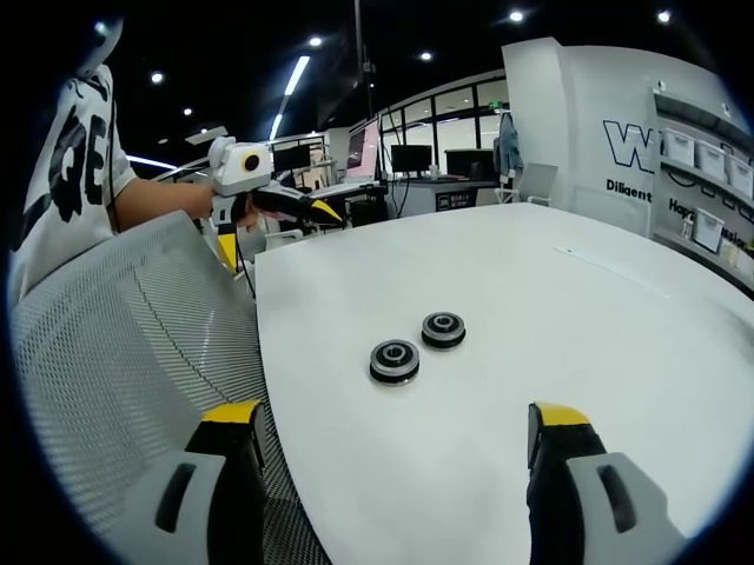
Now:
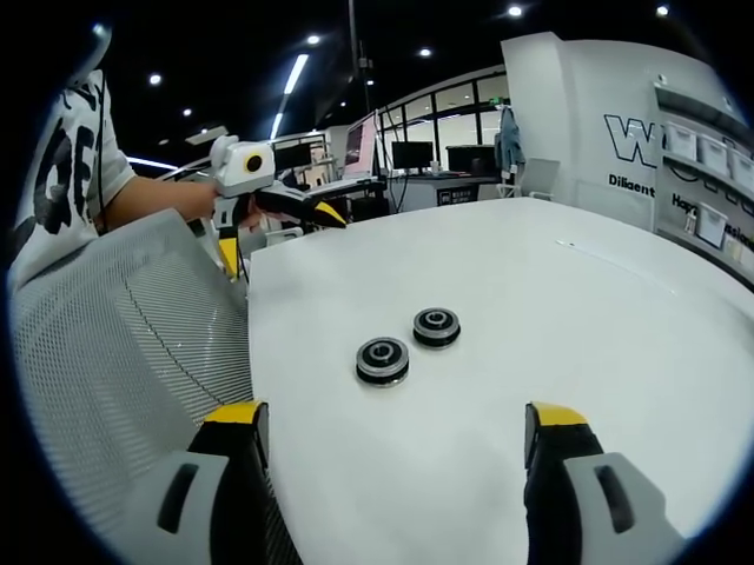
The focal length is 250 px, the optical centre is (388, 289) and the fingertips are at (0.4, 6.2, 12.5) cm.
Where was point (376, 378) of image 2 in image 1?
[389, 378]
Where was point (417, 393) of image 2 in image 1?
[425, 394]
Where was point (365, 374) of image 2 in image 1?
[379, 374]
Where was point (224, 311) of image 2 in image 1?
[231, 310]
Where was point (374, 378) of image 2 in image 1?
[386, 377]
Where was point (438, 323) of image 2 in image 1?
[445, 326]
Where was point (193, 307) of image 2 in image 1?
[202, 306]
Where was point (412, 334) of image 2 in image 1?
[421, 337]
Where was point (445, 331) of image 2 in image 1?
[452, 334]
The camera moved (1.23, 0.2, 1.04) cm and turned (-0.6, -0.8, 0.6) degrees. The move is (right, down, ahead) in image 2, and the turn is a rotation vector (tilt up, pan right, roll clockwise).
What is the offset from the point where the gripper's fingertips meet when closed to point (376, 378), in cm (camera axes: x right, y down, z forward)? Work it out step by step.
Match in image 1: (389, 378)
Lens distortion: small
With the camera's turn undone = (389, 378) rotated by (0.6, 0.8, -0.6) degrees = (393, 375)
Disparity in x = 393 - 376 = 17 px
Pixels from centre = 393 - 388 = 5 px
Depth = (focal length * move right - pixels from centre * move ahead) / disparity = (250 * 1.23 - 5 * 1.04) / 17 = (307.5 - 5.2) / 17 = 302.3 / 17 = 17.8 cm
Right of the camera ≈ -0.9 cm
Down from the camera ≈ 6.7 cm
From the fingertips = (right, down, depth) - fingertips = (-0.9, 6.7, 17.8) - (0.4, 6.2, 12.5) = (-1.3, 0.5, 5.3) cm
Would closing now pinch that exact spot? no
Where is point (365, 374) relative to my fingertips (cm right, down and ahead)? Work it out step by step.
Match in image 1: (379, 374)
Lens distortion: small
With the camera's turn undone = (379, 374) rotated by (0.6, 0.8, -0.6) degrees = (383, 371)
Disparity in x = 383 - 365 = 18 px
Pixels from centre = 383 - 388 = -5 px
Depth = (focal length * move right - pixels from centre * move ahead) / disparity = (250 * 1.23 - (-5) * 1.04) / 18 = (307.5 - (-5.2)) / 18 = 312.7 / 18 = 17.4 cm
Right of the camera ≈ -1.6 cm
Down from the camera ≈ 6.2 cm
From the fingertips = (right, down, depth) - fingertips = (-1.6, 6.2, 17.4) - (0.4, 6.2, 12.5) = (-2.0, 0.0, 4.9) cm
Would closing now pinch that exact spot? no
